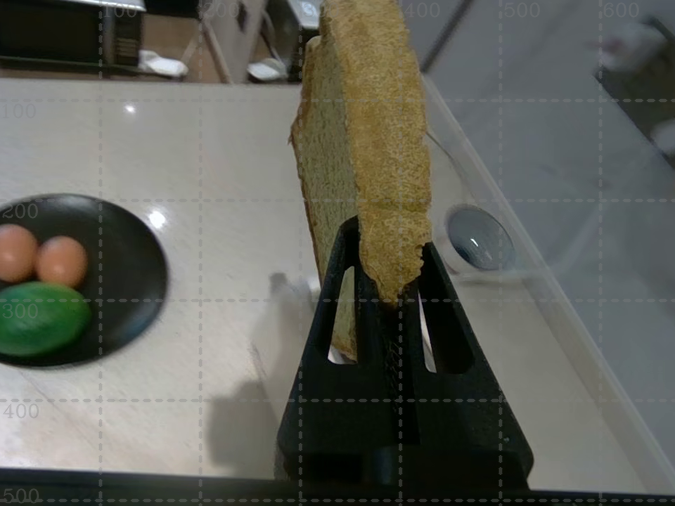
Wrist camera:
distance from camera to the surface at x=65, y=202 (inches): 20.2
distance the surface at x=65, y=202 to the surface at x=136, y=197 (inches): 3.1
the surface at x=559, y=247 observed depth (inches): 28.2
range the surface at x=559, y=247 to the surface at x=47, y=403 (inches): 27.7
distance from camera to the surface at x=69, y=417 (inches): 16.6
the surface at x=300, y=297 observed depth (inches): 15.5
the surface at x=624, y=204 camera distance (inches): 24.4
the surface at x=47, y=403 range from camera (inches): 16.5
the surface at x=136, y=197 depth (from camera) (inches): 22.3
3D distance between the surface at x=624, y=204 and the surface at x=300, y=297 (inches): 19.4
